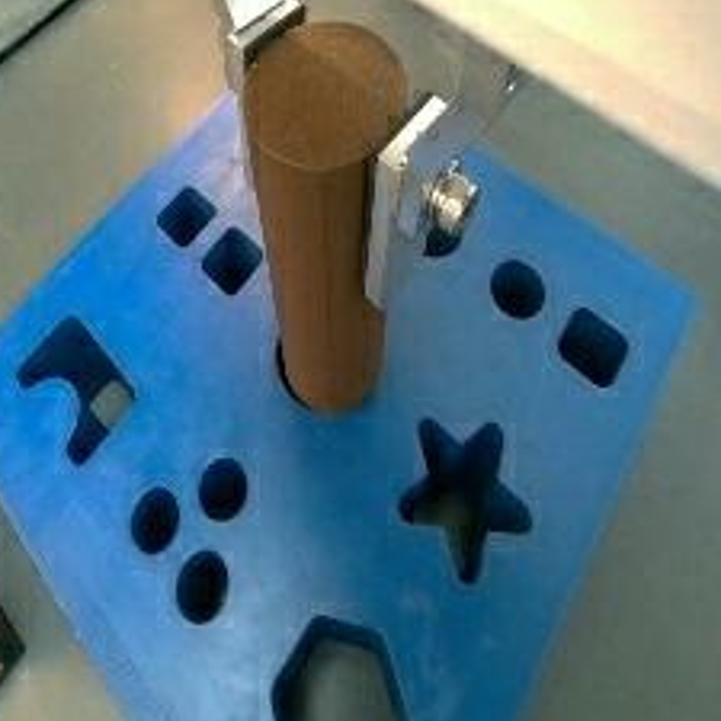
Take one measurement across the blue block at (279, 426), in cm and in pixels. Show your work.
Real size ≈ 24.0 cm
Edges: (18, 311), (584, 561)
Size in the image = √((584 − 18)² + (561 − 311)²) = 619 px
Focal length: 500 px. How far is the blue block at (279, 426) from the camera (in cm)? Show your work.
Distance = focal length × real size ÷ size in the image = 500 × 24.0 ÷ 619 = 19.4 cm
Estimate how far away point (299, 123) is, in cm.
11.6
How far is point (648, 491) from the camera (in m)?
0.222
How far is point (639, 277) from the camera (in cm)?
20.8
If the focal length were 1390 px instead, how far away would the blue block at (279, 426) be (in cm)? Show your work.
Distance = focal length × real size ÷ size in the image = 1390 × 24.0 ÷ 619 = 53.9 cm
